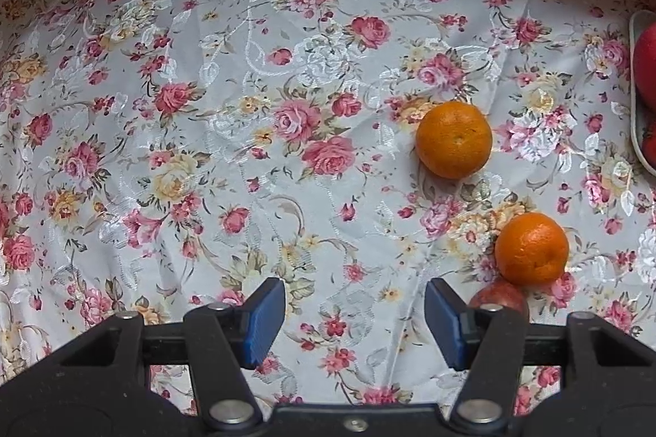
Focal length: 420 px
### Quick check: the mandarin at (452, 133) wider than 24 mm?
Yes.

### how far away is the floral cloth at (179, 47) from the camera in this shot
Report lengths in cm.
The distance between the lens and the floral cloth at (179, 47) is 25.7 cm.

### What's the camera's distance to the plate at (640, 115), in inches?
The depth of the plate at (640, 115) is 10.1 in.

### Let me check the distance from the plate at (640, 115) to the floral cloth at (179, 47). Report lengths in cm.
The plate at (640, 115) and the floral cloth at (179, 47) are 33.3 cm apart.

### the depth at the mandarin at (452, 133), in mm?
In this image, the depth of the mandarin at (452, 133) is roughly 218 mm.

